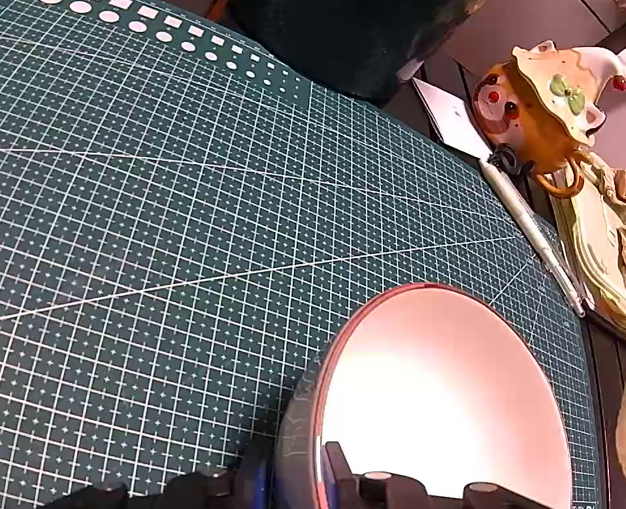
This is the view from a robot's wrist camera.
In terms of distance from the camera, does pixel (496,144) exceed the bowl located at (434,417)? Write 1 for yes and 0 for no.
1
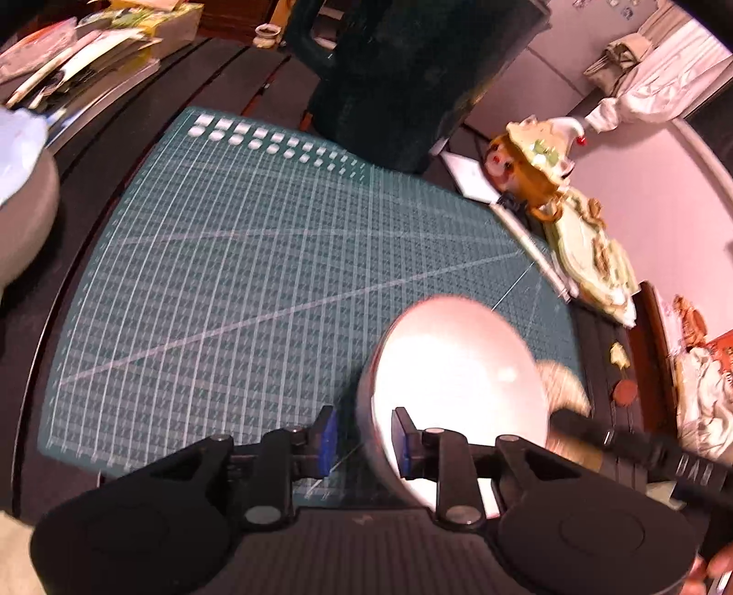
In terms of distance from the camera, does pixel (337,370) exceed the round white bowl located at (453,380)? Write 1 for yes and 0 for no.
1
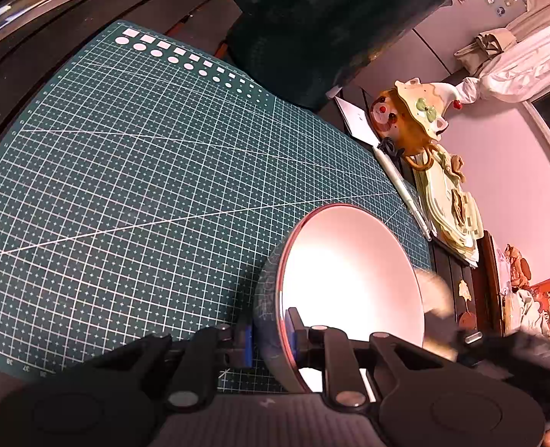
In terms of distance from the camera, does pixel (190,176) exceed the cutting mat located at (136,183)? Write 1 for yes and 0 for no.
1
